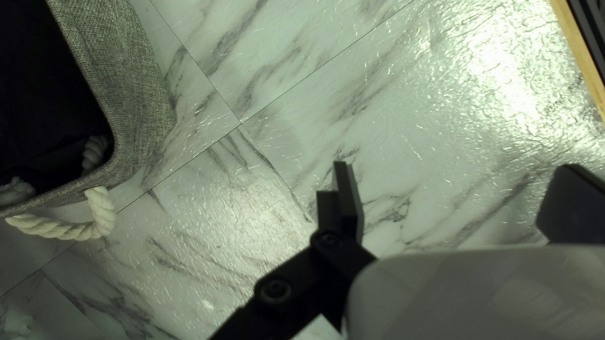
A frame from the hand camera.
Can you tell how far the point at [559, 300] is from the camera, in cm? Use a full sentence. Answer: The point at [559, 300] appears at a camera distance of 6.5 cm.
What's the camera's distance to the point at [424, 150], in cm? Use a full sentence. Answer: The camera depth at the point at [424, 150] is 36.1 cm.
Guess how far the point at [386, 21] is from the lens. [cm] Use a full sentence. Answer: As far as I can tell, the point at [386, 21] is 32.5 cm from the camera.
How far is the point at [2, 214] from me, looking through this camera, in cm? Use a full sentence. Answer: Seen from the camera, the point at [2, 214] lies at a depth of 26.9 cm.
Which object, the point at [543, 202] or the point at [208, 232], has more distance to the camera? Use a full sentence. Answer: Between the point at [208, 232] and the point at [543, 202], the one that lies farther from the camera is the point at [208, 232].
